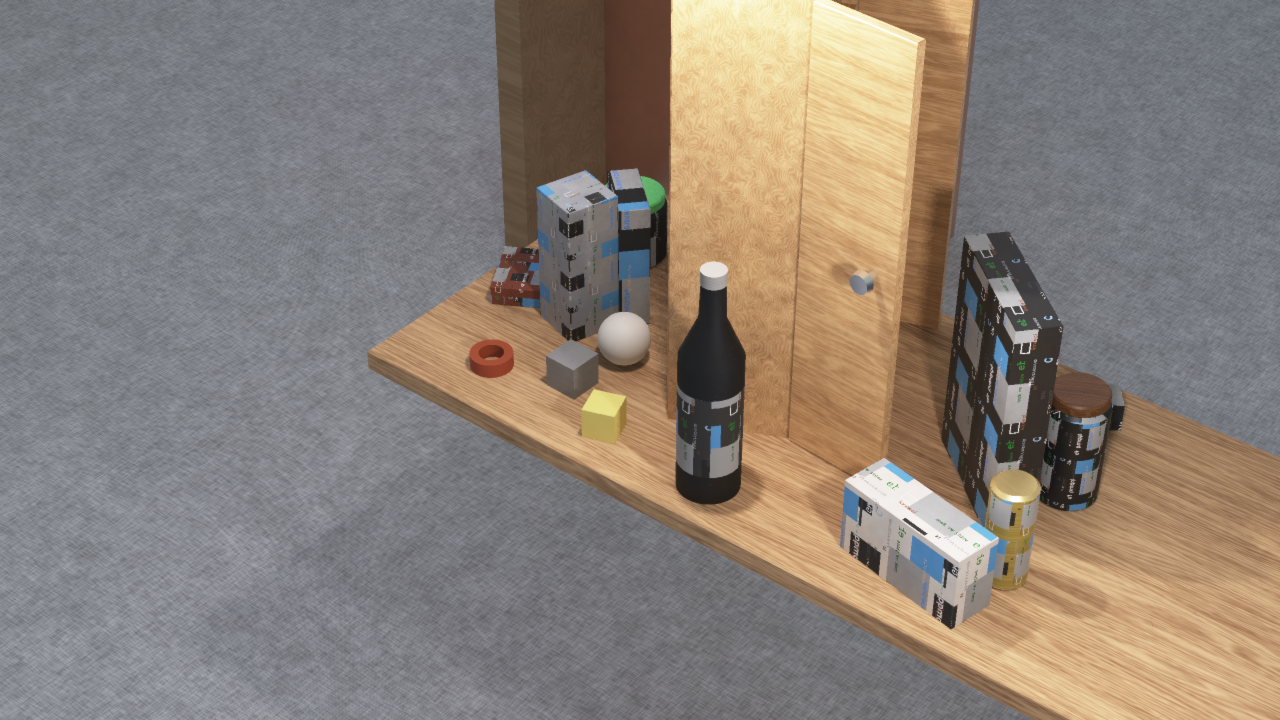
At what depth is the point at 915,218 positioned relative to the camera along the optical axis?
2.601 metres

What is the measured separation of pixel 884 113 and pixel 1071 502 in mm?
532

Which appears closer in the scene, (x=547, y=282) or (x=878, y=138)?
(x=878, y=138)

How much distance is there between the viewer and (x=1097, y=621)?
7.426 ft

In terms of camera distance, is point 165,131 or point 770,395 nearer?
point 770,395

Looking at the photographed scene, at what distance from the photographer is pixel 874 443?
2400 millimetres

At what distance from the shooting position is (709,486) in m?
2.399

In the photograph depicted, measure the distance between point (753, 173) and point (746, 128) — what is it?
5.6 centimetres

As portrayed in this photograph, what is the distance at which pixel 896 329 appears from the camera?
2.304 m

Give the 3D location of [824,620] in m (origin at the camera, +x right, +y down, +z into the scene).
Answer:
(0.291, 0.411, 3.319)

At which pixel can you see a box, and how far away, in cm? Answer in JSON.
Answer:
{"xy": [577, 254], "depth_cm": 258.9}

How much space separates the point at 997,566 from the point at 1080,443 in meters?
0.176

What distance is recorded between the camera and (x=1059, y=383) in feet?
7.709

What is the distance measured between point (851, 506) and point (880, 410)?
0.411 ft

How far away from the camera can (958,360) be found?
7.894ft

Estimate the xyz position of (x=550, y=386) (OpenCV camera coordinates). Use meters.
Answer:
(-0.110, 0.033, 2.591)

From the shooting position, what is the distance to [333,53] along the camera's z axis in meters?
4.789
